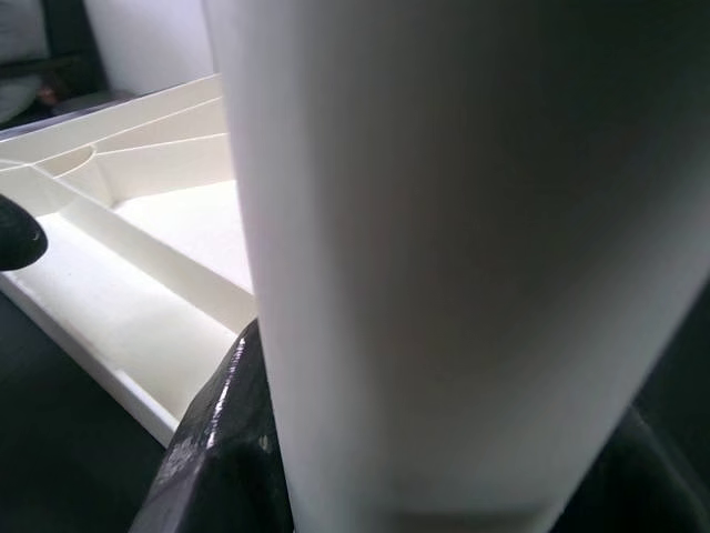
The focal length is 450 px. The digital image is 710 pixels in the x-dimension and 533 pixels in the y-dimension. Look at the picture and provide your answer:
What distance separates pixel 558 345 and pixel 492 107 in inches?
1.14

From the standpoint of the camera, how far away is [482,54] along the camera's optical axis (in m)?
0.04

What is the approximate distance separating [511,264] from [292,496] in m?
0.04

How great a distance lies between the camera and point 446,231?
47 mm

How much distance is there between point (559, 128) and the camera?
42 millimetres

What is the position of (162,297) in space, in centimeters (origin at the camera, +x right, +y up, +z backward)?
(-8.4, -1.6, -19.5)

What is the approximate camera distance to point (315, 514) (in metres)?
0.06

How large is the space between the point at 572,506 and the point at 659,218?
42 mm

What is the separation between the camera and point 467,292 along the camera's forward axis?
50 mm

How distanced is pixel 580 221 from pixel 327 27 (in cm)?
3.2

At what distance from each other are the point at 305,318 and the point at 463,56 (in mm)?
35

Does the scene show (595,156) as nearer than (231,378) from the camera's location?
Yes

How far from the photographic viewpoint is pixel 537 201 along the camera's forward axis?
0.04m

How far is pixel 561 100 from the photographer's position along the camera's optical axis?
4.1 cm

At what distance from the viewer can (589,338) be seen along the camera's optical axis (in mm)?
53

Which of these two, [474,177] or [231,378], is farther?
[231,378]

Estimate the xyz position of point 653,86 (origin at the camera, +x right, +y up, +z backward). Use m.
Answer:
(0.027, 0.016, -0.040)

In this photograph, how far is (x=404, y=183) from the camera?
0.05 meters

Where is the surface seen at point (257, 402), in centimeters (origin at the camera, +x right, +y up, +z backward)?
(-1.3, -1.9, -6.2)

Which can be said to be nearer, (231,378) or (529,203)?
(529,203)
